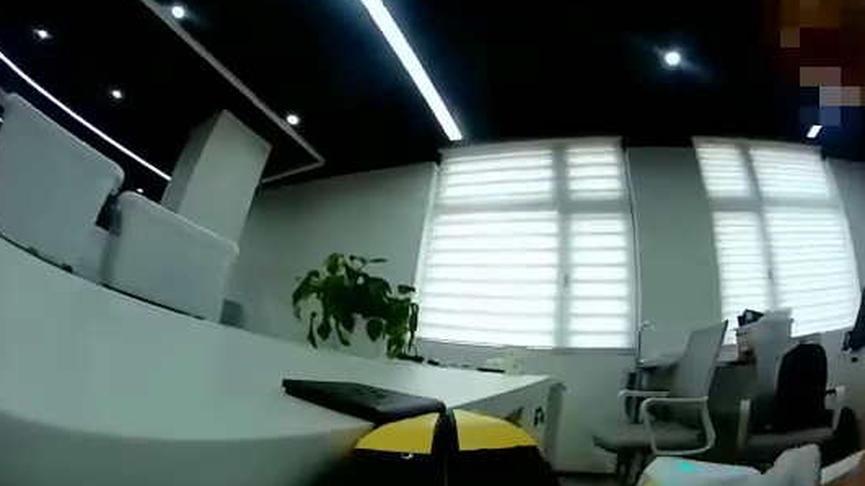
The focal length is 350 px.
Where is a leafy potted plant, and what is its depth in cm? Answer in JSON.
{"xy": [351, 305], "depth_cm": 101.5}
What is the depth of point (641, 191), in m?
2.385
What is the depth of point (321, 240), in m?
3.297
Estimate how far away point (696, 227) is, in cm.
211.5
